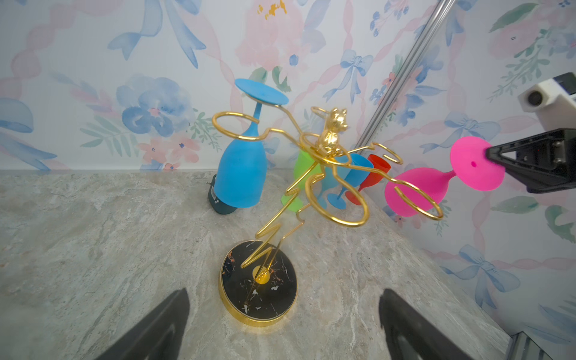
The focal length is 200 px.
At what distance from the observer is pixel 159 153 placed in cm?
53.4

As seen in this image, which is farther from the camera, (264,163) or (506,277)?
(506,277)

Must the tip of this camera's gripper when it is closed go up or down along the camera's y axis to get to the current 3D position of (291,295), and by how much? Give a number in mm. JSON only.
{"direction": "down", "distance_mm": 147}

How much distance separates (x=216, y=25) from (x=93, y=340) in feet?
1.812

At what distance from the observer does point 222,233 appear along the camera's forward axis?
457mm

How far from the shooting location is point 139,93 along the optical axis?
0.440 metres

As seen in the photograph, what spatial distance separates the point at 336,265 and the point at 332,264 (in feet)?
0.035

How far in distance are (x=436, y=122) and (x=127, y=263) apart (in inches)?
37.36

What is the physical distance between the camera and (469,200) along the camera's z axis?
64.7 centimetres

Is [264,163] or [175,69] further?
[175,69]

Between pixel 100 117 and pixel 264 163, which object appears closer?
pixel 264 163

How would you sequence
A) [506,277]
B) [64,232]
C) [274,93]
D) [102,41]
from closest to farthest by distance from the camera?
[274,93] < [64,232] < [102,41] < [506,277]

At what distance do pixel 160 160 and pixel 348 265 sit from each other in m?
0.564

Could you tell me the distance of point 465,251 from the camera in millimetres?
661

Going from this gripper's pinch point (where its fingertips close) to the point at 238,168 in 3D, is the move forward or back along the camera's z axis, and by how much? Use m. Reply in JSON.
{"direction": "forward", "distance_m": 0.205}

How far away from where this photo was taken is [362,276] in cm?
51.2

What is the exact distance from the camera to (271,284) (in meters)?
0.389

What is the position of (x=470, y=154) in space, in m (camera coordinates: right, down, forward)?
(0.264, -0.040, 0.284)

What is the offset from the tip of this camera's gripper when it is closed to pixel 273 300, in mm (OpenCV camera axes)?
(-17, 145, 273)

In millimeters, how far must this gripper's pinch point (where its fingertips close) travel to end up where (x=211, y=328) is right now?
300

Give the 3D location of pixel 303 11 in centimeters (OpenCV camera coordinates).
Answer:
(5.1, -40.5, 50.4)

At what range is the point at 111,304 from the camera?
0.981 feet

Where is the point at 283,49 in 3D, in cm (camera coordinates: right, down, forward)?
(0.0, -33.6, 53.4)

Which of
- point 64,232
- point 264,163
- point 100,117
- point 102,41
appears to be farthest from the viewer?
point 100,117

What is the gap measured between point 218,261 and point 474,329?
25.89 inches

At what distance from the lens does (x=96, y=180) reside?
0.444 meters

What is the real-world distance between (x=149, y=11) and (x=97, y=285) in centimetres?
45.3
